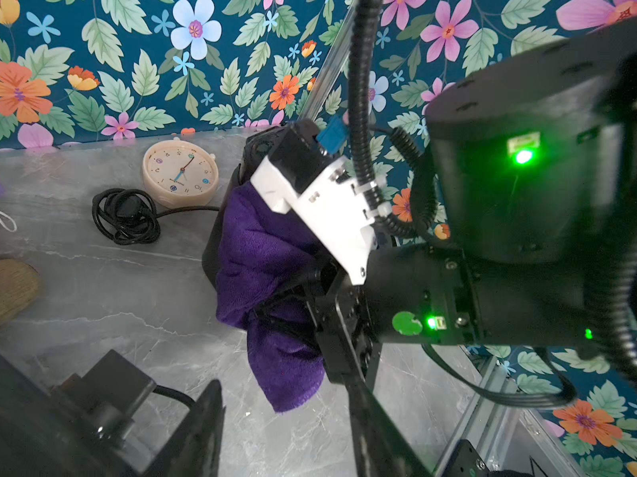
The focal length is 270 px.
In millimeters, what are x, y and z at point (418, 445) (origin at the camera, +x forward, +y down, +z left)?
(451, 316, -160)

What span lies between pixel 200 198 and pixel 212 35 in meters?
0.267

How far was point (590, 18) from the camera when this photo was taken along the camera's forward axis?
1.356ft

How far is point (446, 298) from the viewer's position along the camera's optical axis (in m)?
0.138

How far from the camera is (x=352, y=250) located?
0.155 meters

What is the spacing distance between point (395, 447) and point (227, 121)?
2.182 feet

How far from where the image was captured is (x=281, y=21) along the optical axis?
1.681ft

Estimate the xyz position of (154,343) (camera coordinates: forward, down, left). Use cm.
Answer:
(33.1, 13.0, 21.8)

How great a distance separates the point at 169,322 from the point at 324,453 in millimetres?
275

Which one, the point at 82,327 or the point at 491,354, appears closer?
the point at 82,327

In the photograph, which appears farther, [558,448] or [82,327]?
[558,448]

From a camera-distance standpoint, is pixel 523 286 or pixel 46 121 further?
pixel 46 121

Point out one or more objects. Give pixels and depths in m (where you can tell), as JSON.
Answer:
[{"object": "cream clock", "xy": [180, 173], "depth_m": 0.445}, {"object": "coiled black cable", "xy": [125, 217]}]

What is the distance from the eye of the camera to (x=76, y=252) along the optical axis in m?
0.337

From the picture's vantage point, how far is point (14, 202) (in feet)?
1.071

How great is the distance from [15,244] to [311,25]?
2.048ft

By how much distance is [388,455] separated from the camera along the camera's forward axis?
6.4 cm

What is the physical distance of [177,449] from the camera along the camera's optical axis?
0.061m
